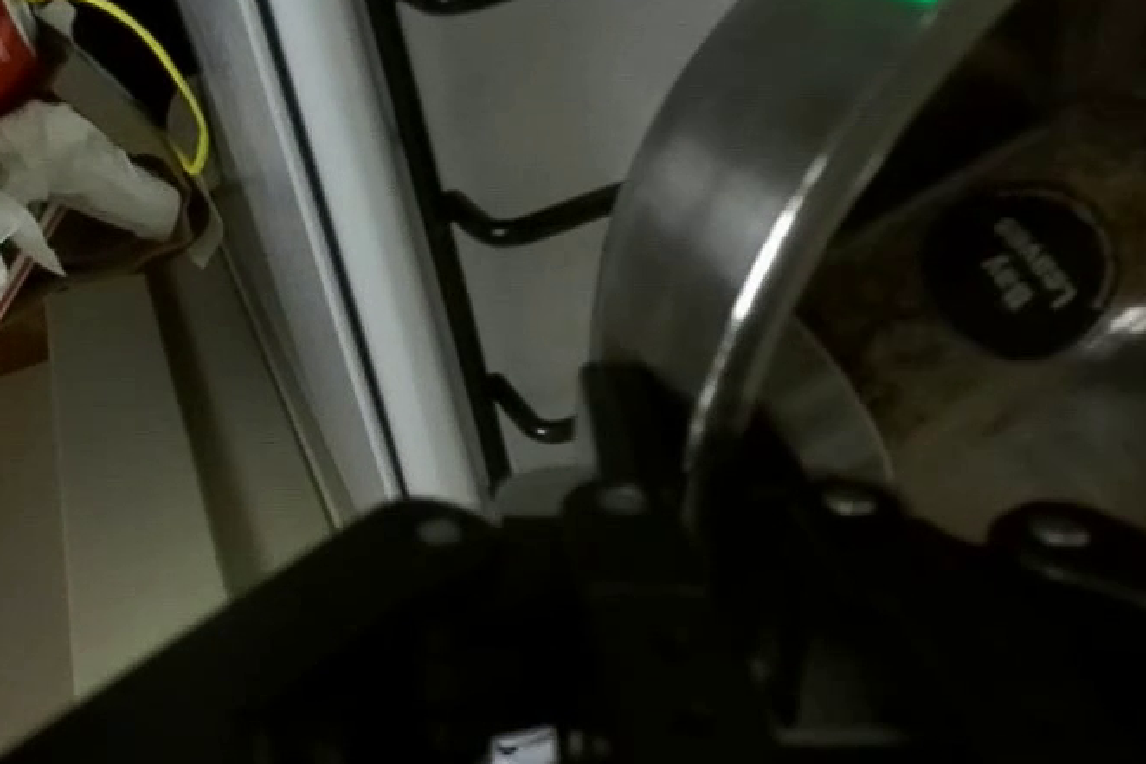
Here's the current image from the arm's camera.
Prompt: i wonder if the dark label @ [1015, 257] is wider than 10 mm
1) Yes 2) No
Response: 1) Yes

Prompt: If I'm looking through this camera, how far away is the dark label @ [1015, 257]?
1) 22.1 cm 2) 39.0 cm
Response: 1) 22.1 cm

